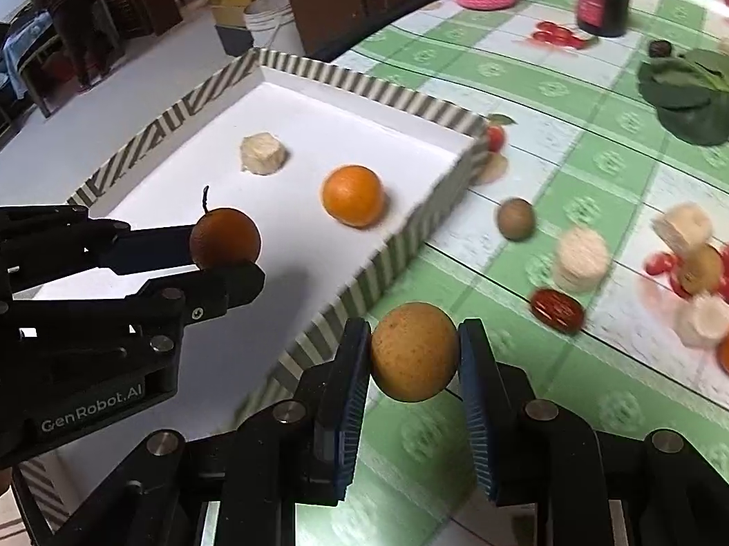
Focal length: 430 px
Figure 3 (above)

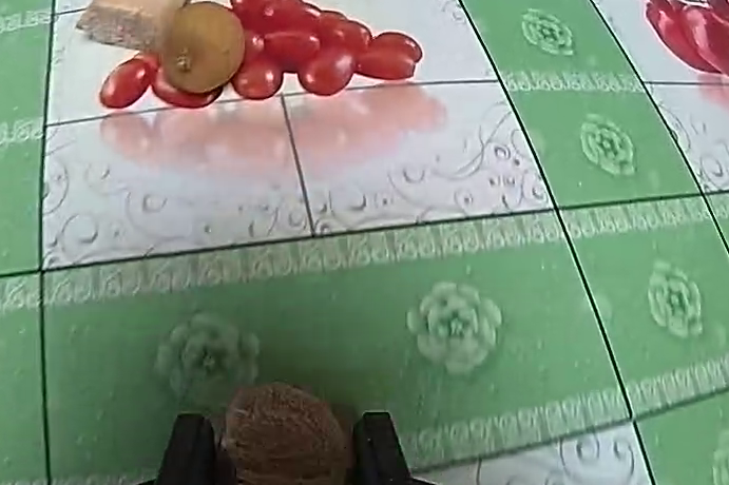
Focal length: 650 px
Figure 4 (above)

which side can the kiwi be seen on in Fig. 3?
right

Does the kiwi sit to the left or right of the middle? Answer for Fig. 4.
left

